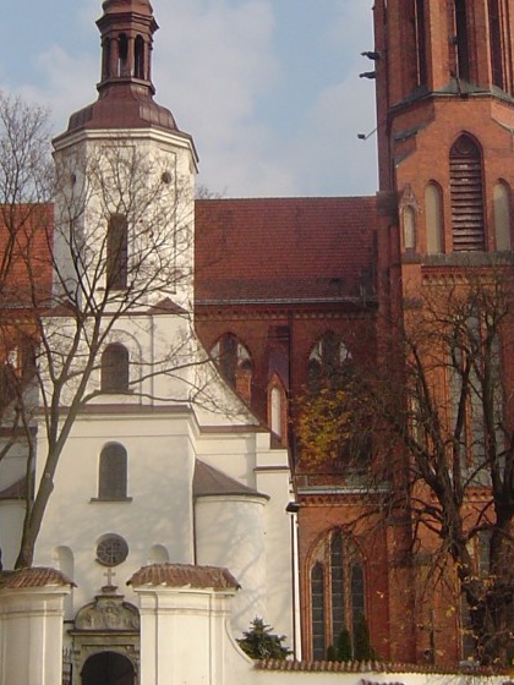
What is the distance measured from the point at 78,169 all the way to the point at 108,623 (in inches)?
519

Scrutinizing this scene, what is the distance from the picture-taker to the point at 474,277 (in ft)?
142

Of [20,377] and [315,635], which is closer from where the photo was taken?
[20,377]

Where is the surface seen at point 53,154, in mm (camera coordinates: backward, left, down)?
(-41665, 5689, -5245)

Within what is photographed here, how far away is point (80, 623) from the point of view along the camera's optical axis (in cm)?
3636

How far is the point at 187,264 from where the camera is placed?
42.0m

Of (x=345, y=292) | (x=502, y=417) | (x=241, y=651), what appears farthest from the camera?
(x=345, y=292)

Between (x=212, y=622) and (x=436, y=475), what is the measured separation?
7.53m

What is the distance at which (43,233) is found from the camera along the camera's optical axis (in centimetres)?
5146

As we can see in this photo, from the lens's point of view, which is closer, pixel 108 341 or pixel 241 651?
pixel 241 651

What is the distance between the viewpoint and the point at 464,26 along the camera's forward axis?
52.7 meters

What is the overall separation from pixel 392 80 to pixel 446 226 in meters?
7.65

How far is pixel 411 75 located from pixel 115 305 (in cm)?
1711

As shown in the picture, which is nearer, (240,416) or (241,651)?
(241,651)

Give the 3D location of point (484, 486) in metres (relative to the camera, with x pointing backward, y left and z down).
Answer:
(-44.04, -6.68, 4.23)

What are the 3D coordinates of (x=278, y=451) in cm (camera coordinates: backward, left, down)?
(-4382, -63, 321)

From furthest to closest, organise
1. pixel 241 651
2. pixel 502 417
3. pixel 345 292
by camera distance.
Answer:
pixel 345 292
pixel 502 417
pixel 241 651

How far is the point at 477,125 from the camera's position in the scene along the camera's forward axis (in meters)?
50.3

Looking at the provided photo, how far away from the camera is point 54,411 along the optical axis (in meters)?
35.7

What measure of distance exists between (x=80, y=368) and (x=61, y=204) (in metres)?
4.50

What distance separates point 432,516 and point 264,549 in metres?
5.65

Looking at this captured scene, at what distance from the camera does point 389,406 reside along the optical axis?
37536 millimetres

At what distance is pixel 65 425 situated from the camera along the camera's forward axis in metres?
36.1
